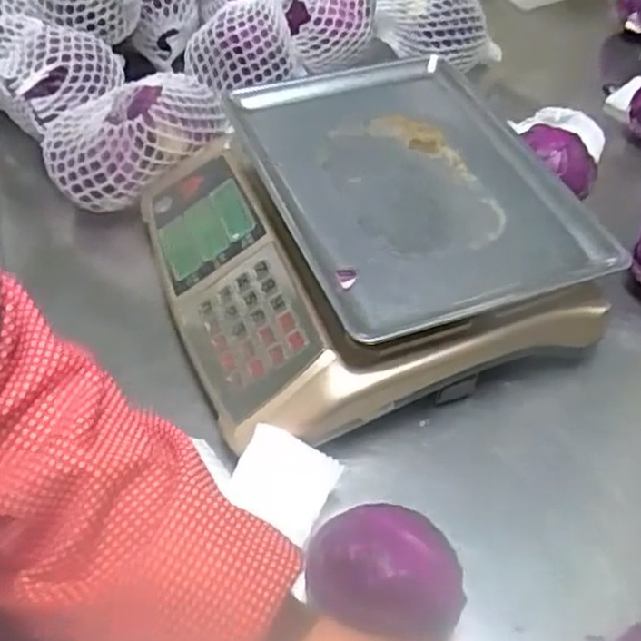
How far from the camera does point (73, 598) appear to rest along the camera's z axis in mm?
324

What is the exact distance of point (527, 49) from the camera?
1061 mm

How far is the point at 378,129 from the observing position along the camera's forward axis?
26.50 inches

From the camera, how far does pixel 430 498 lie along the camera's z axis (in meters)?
0.547

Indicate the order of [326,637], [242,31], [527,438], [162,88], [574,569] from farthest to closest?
1. [242,31]
2. [162,88]
3. [527,438]
4. [574,569]
5. [326,637]

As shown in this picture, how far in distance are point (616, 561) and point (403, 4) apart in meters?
0.657

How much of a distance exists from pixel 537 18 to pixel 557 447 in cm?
69.7

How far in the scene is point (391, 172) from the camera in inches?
25.09

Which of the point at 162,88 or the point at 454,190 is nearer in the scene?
the point at 454,190

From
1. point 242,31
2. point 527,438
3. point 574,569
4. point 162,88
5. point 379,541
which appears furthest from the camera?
point 242,31

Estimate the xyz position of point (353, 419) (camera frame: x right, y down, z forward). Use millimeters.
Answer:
(26, 76, 542)

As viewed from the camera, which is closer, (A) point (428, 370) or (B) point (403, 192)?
(A) point (428, 370)

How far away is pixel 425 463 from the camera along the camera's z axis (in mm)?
570

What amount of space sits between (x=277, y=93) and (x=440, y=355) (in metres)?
0.324

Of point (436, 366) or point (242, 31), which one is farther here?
point (242, 31)

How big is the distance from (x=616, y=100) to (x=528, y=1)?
0.870ft

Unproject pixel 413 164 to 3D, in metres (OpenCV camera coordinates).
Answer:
(0.085, -0.139, 0.646)

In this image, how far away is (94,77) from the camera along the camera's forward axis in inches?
30.52

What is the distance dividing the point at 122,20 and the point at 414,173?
0.401m

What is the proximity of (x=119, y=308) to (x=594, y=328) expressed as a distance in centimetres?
51.2

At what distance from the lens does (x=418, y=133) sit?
674 millimetres

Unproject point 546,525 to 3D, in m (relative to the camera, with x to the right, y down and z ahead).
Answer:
(0.174, 0.158, 0.533)

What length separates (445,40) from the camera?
0.839 metres
